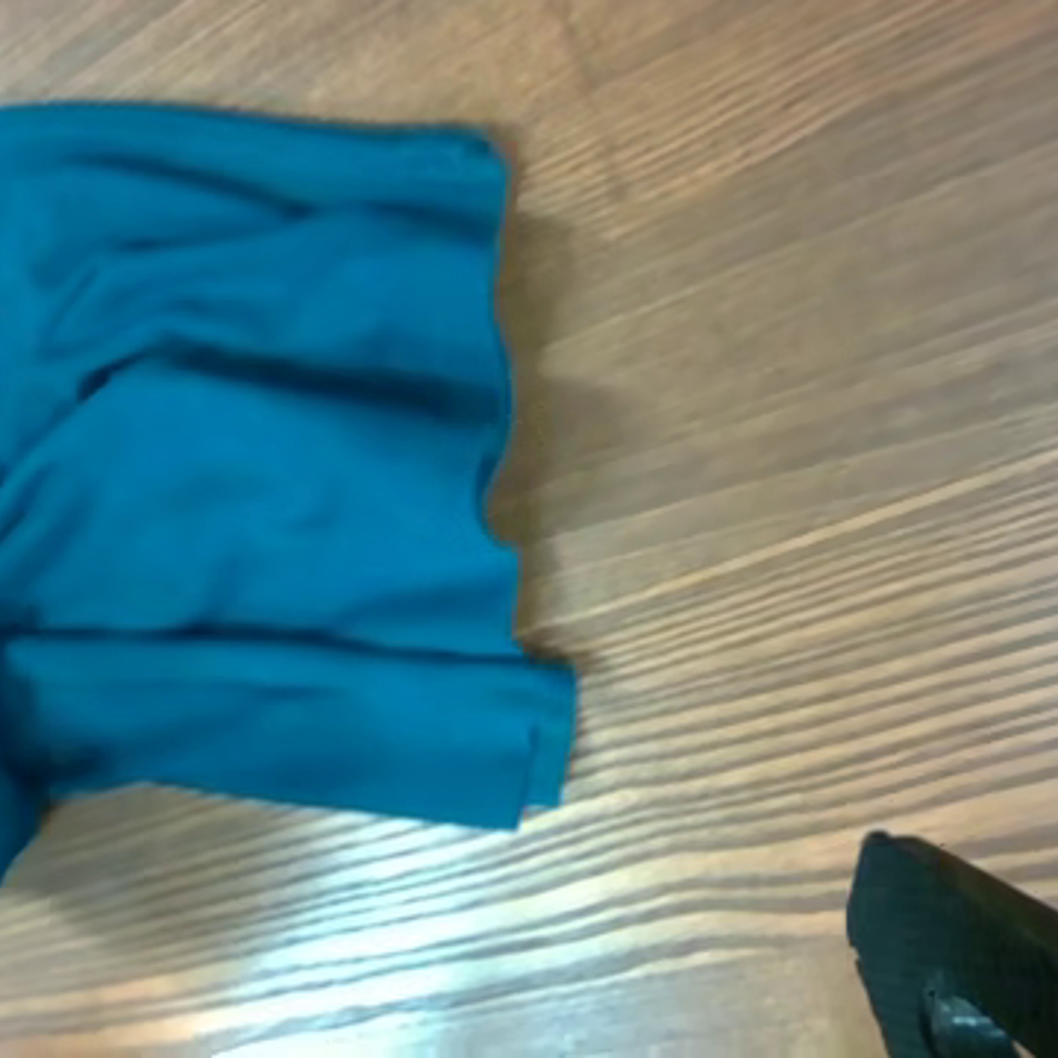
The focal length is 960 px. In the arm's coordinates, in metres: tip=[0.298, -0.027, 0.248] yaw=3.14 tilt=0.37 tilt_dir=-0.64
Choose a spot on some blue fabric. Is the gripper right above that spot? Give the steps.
Blue fabric: pixel (107, 562)
Where the gripper would land: (637, 478)
Offset right in the picture ~ -0.213 m
Offset up in the picture ~ -0.044 m
Picture right, in the arm's axes = (cos(yaw), sin(yaw)) = (cos(3.14), sin(3.14)) = (-1.000, 0.002)
Picture up, in the arm's axes = (-sin(yaw), cos(yaw)) = (-0.002, -1.000)
Move = offset right * picture right + offset up * picture up = -0.213 * (-1.000, 0.002) + (-0.044) * (-0.002, -1.000) = (0.213, 0.044) m
New position = tip + move = (0.298, -0.027) + (0.213, 0.044) = (0.511, 0.017) m
Distance to move = sqrt(0.213**2 + 0.044**2) = 0.217 m
Lined up (within 0.02 m)? 0.217 >= 0.02, so no
